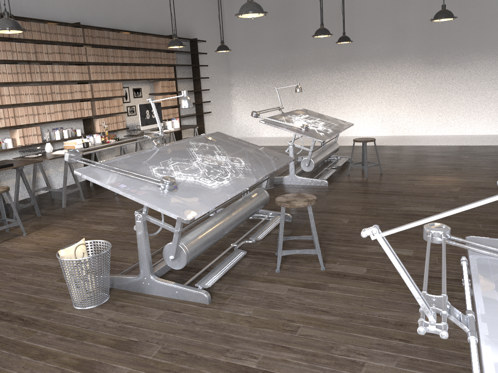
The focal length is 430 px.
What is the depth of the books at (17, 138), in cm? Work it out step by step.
Opposite edges: (16, 129), (18, 146)
Physical size ~ 23.0 cm
Apparent size = sqrt((18 - 16)**2 + (146 - 129)**2) = 17 px
Depth = focal length * physical size / apparent size = 430 * 23.0 / 17 = 581.8 cm
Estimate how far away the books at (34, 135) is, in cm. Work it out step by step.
Opposite edges: (33, 126), (35, 143)
Physical size ~ 23.5 cm
Apparent size = sqrt((35 - 33)**2 + (143 - 126)**2) = 17 px
Depth = focal length * physical size / apparent size = 430 * 23.5 / 17 = 594.4 cm
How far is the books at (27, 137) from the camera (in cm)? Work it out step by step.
Opposite edges: (25, 127), (27, 144)
Physical size ~ 22.9 cm
Apparent size = sqrt((27 - 25)**2 + (144 - 127)**2) = 17 px
Depth = focal length * physical size / apparent size = 430 * 22.9 / 17 = 579.2 cm
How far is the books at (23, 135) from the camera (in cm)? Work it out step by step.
Opposite edges: (20, 128), (23, 145)
Physical size ~ 22.7 cm
Apparent size = sqrt((23 - 20)**2 + (145 - 128)**2) = 17 px
Depth = focal length * physical size / apparent size = 430 * 22.7 / 17 = 574.2 cm
